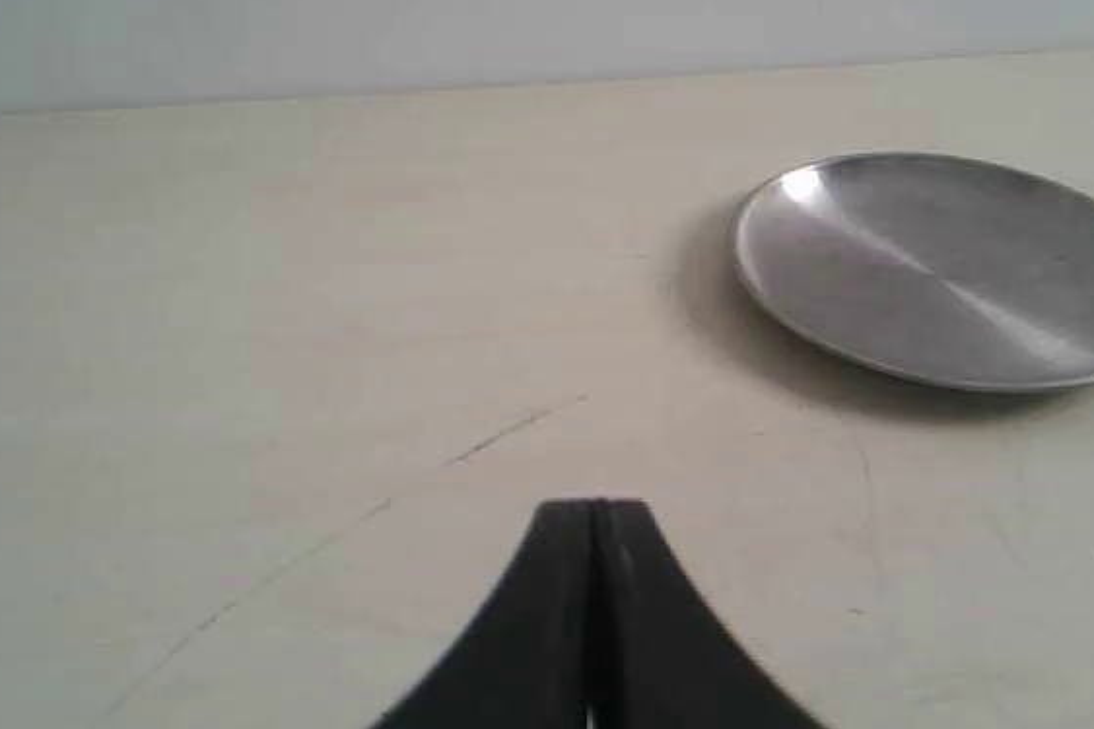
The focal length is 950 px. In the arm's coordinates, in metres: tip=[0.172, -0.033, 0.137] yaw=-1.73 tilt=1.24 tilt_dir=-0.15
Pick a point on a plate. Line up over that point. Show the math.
Plate: at (953, 267)
Where the gripper would land: below the picture
Gap right in the picture: about 0.171 m
Gap up in the picture: about 0.303 m
Picture right, in the arm's axes = (cos(yaw), sin(yaw)) = (cos(-1.73), sin(-1.73)) = (-0.159, -0.987)
Picture up, in the arm's axes = (-sin(yaw), cos(yaw)) = (0.987, -0.159)
Move = gap right * picture right + gap up * picture up = 0.171 * (-0.159, -0.987) + 0.303 * (0.987, -0.159) = (0.272, -0.217) m
New position = tip + move = (0.172, -0.033) + (0.272, -0.217) = (0.444, -0.250) m
Distance to move = sqrt(0.272^2 + (-0.217)^2) = 0.348 m
Lined up before moving (within 0.02 m)? 0.348 >= 0.02, so no
